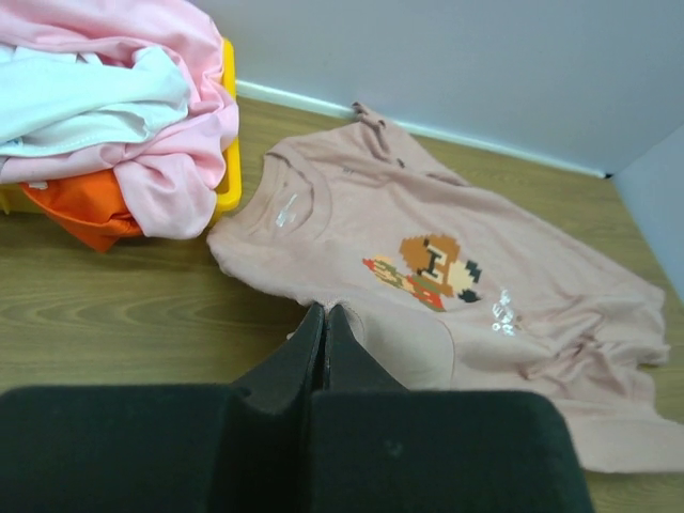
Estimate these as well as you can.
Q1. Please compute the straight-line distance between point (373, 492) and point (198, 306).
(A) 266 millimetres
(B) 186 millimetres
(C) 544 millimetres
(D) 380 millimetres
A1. D

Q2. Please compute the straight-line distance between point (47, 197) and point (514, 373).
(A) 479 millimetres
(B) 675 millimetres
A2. A

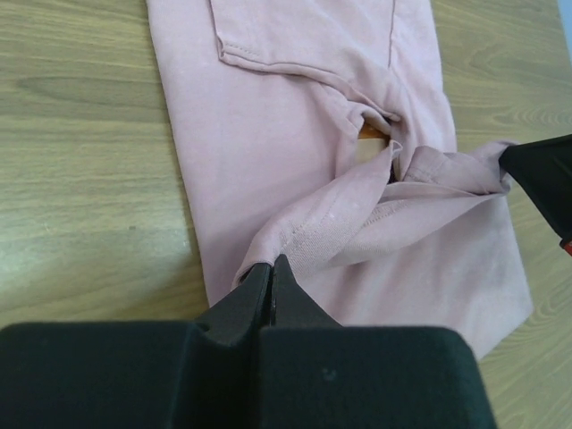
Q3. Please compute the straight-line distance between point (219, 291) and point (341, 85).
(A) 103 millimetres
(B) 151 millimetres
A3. B

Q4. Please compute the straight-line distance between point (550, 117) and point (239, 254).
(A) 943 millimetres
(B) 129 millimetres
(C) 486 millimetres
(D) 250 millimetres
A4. C

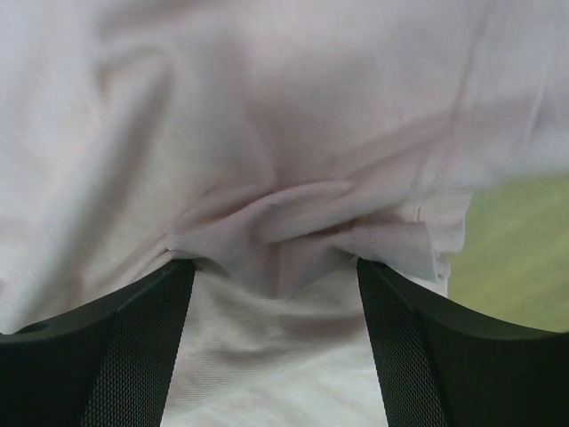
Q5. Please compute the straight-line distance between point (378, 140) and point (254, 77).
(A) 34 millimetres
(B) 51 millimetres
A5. B

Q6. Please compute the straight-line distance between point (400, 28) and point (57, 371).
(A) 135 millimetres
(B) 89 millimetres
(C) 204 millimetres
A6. A

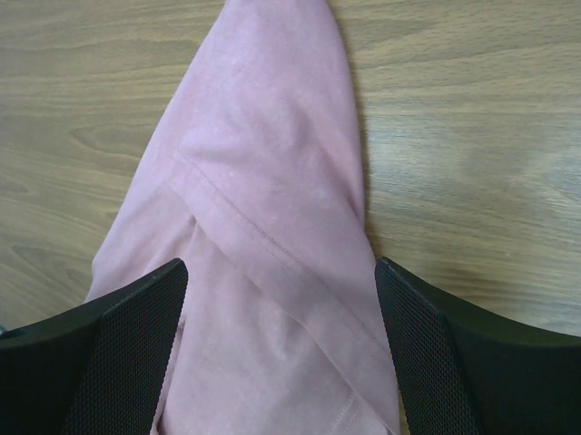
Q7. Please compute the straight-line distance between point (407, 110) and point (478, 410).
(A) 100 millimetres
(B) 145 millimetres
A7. B

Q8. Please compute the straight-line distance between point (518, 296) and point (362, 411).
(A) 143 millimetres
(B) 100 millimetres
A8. B

